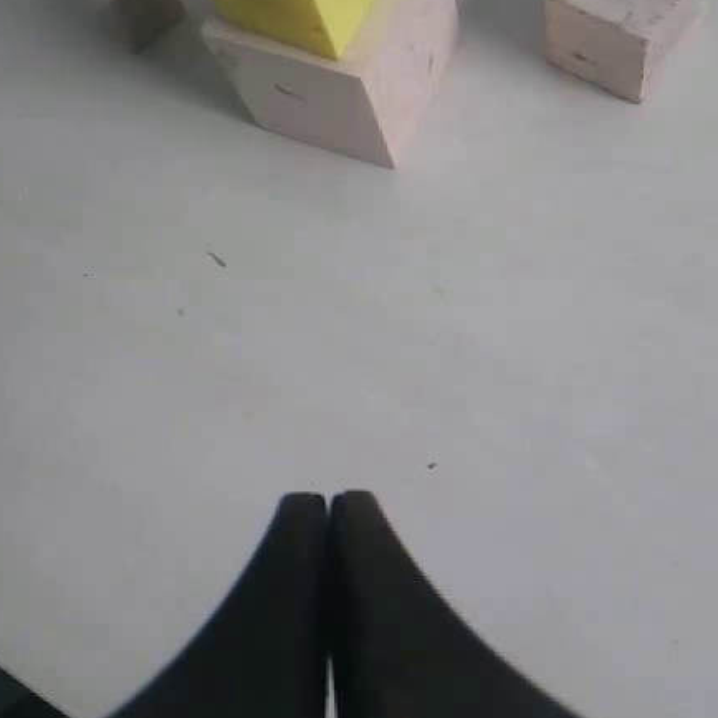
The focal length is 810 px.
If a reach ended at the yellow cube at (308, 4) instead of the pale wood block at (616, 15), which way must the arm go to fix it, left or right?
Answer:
right
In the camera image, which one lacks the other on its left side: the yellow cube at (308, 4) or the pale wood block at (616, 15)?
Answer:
the yellow cube
